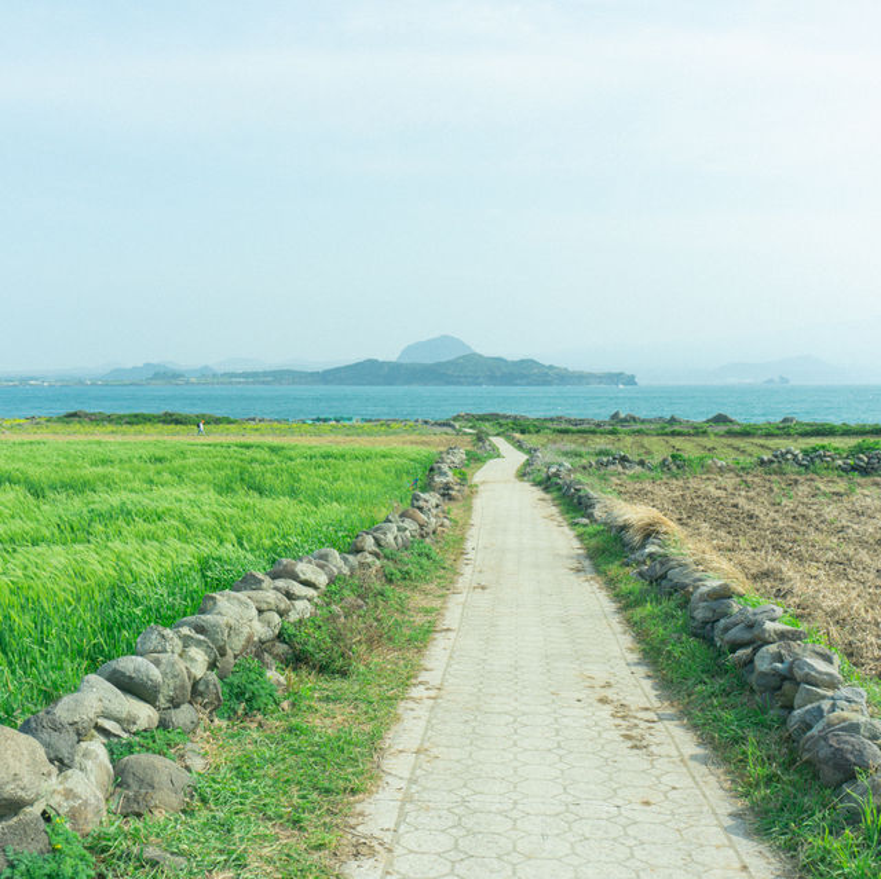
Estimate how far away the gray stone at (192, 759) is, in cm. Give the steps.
Edges: (194, 742), (194, 773)
Actual size ≈ 21.1 cm
Apparent size = 773 − 742 = 31 px
Focal length ≈ 800 px
Depth = focal length × actual size ÷ apparent size = 800 × 21.1 ÷ 31 = 544.5 cm
